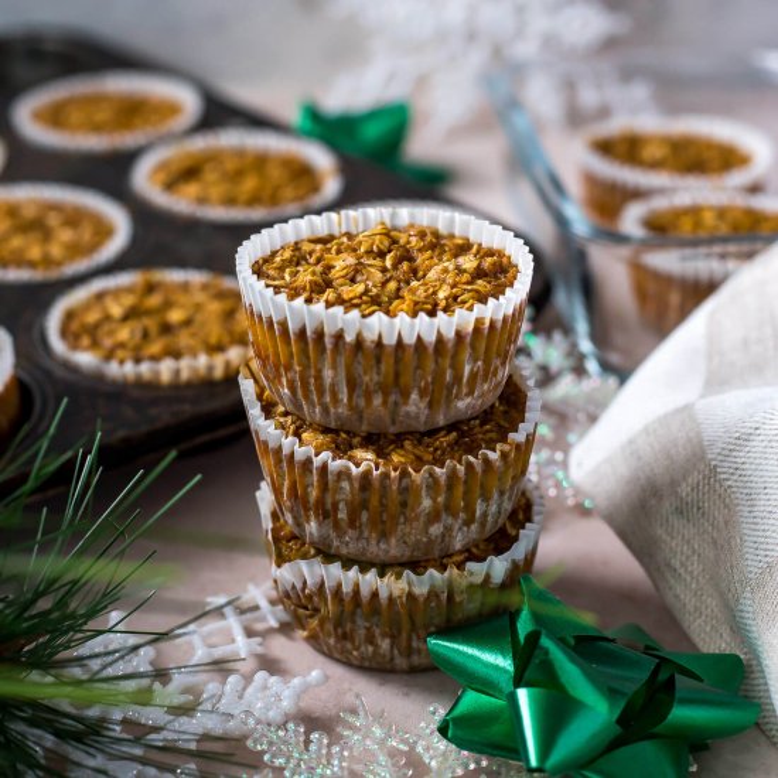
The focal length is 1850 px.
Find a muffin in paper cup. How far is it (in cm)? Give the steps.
Location: (381, 341)
Opposite edges: (251, 330), (519, 324)
Apparent span = √((519 − 251)² + (330 − 324)²) = 268 px
True span ≈ 6.3 cm
Depth = focal length × true span / apparent span = 1850 × 6.3 / 268 = 43.5 cm
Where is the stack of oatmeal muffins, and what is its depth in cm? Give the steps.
Location: (389, 423)
Opposite edges: (381, 211), (402, 669)
Apparent span = √((402 − 381)² + (669 − 211)²) = 458 px
True span ≈ 11.0 cm
Depth = focal length × true span / apparent span = 1850 × 11.0 / 458 = 44.4 cm
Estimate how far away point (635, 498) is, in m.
0.495
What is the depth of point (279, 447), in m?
0.444
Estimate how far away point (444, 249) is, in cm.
45.3
